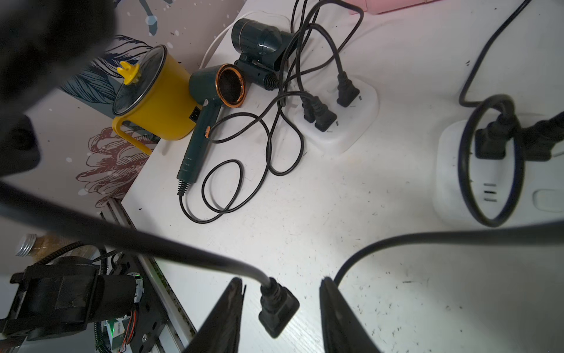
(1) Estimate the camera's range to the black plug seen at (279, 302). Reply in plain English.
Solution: 4.1 in or so.
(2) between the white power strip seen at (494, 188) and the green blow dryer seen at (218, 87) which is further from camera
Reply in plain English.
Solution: My answer is the green blow dryer.
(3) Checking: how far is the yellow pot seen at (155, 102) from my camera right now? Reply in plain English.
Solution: Close to 15.4 in.
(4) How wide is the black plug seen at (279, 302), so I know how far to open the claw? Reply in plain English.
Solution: I'd say 0.8 in.
